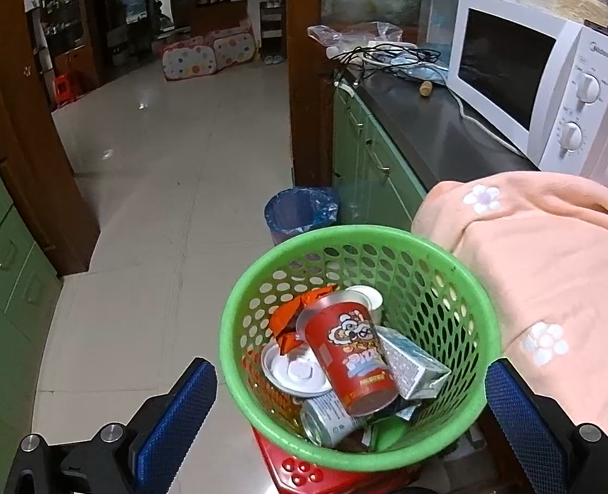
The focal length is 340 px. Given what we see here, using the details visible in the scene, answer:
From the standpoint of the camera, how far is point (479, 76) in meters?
0.512

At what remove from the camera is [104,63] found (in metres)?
3.838

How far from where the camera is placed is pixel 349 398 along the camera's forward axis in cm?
28.3

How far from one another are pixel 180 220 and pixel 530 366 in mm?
1579

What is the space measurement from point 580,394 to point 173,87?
390.5 centimetres

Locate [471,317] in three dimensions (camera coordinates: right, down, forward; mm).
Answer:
(176, 74, 317)

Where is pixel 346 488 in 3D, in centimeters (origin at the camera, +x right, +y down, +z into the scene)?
(5.2, 36.3, 40.7)

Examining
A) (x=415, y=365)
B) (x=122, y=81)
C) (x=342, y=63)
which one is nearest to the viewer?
(x=415, y=365)

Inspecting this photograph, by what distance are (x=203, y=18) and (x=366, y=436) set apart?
16.235 ft

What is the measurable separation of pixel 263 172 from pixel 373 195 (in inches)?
46.87

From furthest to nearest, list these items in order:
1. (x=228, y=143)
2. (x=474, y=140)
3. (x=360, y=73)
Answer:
(x=228, y=143)
(x=360, y=73)
(x=474, y=140)

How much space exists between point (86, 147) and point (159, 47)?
2480 mm

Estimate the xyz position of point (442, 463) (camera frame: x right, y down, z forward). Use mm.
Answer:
(374, 615, 746)

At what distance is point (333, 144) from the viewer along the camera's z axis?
1114 millimetres

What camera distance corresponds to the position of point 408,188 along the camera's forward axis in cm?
50.5

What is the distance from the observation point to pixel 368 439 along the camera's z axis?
0.357m

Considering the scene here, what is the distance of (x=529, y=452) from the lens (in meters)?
0.063

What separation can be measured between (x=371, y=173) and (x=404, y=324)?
374 mm

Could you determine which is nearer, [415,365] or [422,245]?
[415,365]

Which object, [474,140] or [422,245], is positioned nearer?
[422,245]

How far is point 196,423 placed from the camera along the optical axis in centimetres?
9.2

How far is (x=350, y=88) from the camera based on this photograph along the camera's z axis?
2.484ft

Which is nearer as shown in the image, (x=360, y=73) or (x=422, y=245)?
(x=422, y=245)
